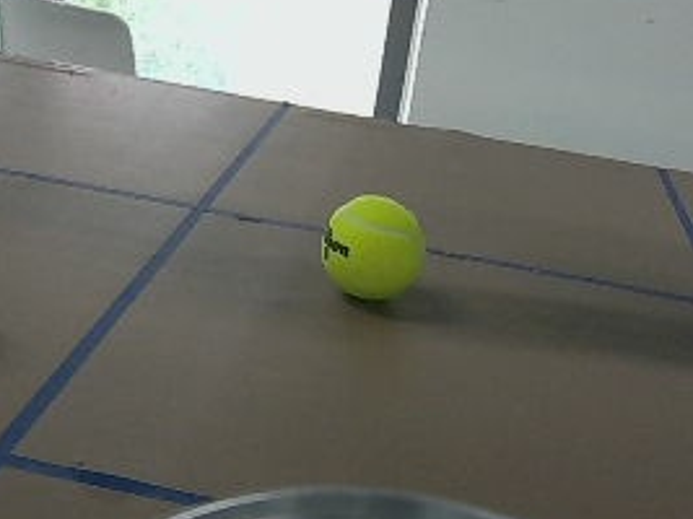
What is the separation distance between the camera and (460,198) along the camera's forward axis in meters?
1.052

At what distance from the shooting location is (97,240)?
0.824m

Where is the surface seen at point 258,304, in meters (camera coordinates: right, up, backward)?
(-0.056, -0.029, -0.763)

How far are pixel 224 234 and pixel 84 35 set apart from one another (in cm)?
127.5

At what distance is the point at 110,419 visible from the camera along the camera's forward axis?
60.0cm

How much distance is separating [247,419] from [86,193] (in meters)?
0.350

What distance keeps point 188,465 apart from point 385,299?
0.265 metres

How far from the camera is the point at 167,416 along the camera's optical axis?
0.612 m

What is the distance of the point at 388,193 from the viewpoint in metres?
1.035

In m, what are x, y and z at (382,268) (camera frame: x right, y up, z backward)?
(0.023, -0.006, -0.771)

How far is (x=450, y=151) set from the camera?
3.935 feet

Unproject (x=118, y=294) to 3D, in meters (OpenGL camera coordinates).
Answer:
(-0.142, -0.022, -0.745)

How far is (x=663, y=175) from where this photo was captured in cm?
124.1

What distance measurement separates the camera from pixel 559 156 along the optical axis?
49.00 inches

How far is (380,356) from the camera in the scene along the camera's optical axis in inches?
28.43
